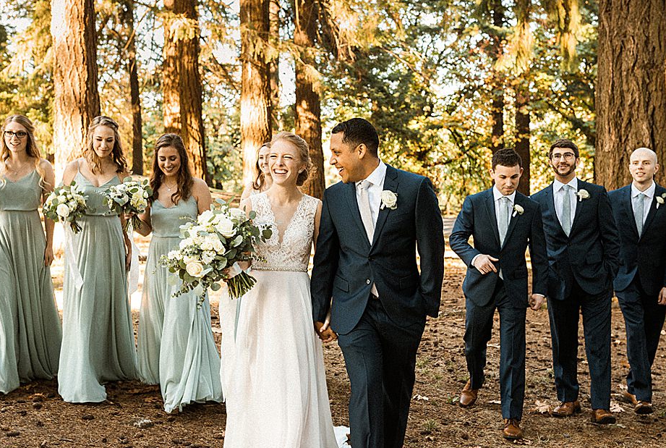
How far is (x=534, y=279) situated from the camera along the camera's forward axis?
5.87 meters

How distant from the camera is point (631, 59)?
10038 millimetres

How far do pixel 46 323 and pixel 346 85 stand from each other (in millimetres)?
17043

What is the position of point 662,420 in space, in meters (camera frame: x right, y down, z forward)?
(2.63, 1.56, 6.16)

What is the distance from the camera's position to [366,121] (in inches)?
170

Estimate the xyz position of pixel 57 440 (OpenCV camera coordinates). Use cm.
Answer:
(-191, 150, 543)

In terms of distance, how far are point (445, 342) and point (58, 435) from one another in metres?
4.72

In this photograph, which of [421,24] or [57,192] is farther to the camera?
[421,24]

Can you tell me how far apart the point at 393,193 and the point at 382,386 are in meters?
1.07

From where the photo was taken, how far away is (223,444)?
5.15 m

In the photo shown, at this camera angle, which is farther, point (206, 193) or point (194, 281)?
point (206, 193)

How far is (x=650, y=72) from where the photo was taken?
994 cm

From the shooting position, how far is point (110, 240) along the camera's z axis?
6612 millimetres

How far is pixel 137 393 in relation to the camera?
6532 mm

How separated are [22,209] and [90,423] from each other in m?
1.97

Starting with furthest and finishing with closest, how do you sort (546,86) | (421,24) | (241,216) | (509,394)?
(421,24)
(546,86)
(509,394)
(241,216)

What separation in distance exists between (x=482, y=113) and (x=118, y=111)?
11.1m

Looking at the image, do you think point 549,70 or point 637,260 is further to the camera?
point 549,70

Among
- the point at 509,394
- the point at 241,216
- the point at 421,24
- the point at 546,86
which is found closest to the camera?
the point at 241,216

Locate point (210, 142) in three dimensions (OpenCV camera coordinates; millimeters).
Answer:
(-4859, -3206, 30662)

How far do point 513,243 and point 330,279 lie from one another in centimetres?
197

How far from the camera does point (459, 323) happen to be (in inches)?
400

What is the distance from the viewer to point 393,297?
4.35 meters
